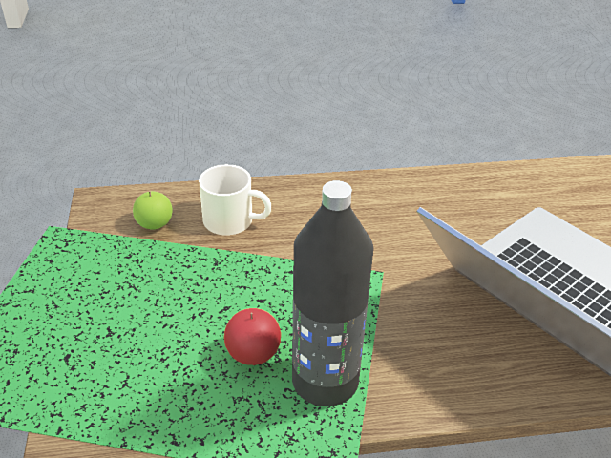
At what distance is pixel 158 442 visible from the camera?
850 millimetres

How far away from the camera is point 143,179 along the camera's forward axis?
2647 mm

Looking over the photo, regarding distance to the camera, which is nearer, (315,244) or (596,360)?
(315,244)

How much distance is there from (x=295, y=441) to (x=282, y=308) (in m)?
0.219

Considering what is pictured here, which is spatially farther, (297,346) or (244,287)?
(244,287)

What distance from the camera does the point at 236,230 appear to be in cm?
114.1

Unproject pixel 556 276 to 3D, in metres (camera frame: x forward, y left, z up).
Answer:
(1.067, -0.378, -0.071)

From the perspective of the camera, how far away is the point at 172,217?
1.175 meters

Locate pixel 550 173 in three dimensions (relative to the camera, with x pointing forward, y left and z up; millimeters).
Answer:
(1291, -447, 102)

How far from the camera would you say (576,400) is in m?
0.911

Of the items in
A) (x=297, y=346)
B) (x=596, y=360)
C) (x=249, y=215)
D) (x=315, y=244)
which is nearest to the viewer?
(x=315, y=244)

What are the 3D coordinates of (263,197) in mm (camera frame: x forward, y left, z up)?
(1114, 65, 49)

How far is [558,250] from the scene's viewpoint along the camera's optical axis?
1.113m

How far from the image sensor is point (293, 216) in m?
1.183

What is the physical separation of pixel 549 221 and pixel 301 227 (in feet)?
1.342

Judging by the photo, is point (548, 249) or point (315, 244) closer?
point (315, 244)

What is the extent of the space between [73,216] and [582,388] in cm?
81.9

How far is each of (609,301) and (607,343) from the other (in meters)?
0.255

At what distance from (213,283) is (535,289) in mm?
467

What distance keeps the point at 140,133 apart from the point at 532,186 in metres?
1.977

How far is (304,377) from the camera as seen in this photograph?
87.3 cm

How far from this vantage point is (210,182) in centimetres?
115.7

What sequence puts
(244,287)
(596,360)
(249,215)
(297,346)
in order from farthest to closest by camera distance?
1. (249,215)
2. (244,287)
3. (596,360)
4. (297,346)
